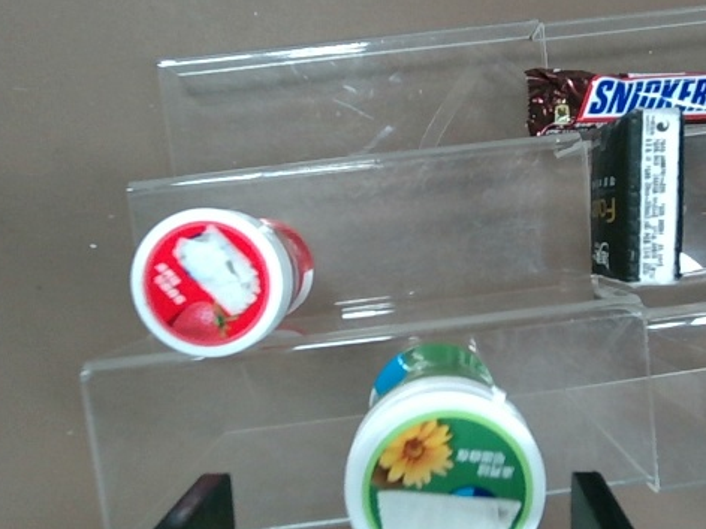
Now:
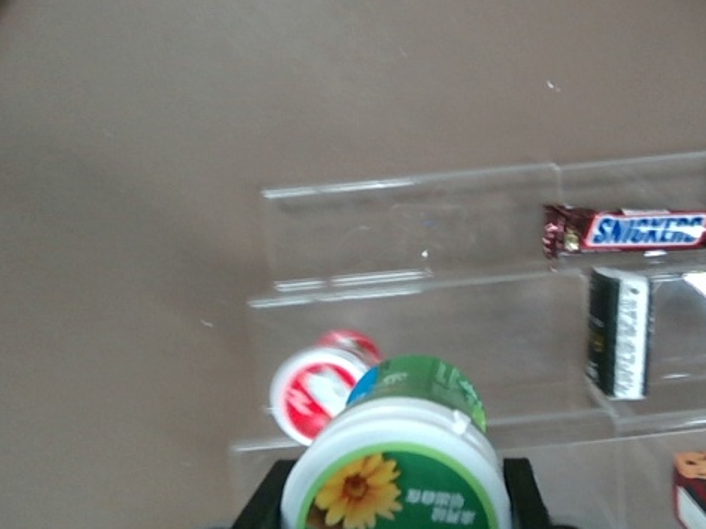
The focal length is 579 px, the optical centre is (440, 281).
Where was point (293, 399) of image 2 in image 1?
[160, 279]
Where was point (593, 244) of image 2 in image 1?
[589, 115]
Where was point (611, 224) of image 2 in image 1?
[612, 88]
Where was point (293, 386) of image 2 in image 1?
[160, 258]
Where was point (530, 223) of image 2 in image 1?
[507, 102]
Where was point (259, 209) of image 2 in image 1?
[155, 87]
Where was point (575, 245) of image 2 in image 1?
[566, 119]
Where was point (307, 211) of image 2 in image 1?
[219, 88]
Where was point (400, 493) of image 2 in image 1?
moved
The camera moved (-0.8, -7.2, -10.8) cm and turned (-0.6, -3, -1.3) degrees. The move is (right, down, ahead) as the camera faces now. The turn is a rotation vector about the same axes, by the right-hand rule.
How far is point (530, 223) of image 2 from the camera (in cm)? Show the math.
Same point in image 1: (507, 102)
Lens distortion: small
With the camera's turn undone = (507, 102) rotated by (0.6, 3, 1.3) degrees = (542, 96)
Disparity in y = 96 - 223 = -127 px
Pixels from centre = 96 - 281 = -185 px
Depth = (focal length × move down - pixels from centre × move ahead) / disparity = (579 × (-7.2) - (-185) × (-10.8)) / (-127) = (-4168.8 - 1998) / (-127) = -6166.8 / (-127) = 48.6 cm
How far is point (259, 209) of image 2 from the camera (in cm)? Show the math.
Same point in image 1: (155, 87)
Lens distortion: small
With the camera's turn undone = (155, 87) rotated by (0.6, 3, 1.3) degrees = (195, 79)
Disparity in y = 79 - 209 = -130 px
Pixels from centre = 79 - 281 = -202 px
Depth = (focal length × move down - pixels from centre × move ahead) / disparity = (579 × (-7.2) - (-202) × (-10.8)) / (-130) = (-4168.8 - 2181.6) / (-130) = -6350.4 / (-130) = 48.8 cm
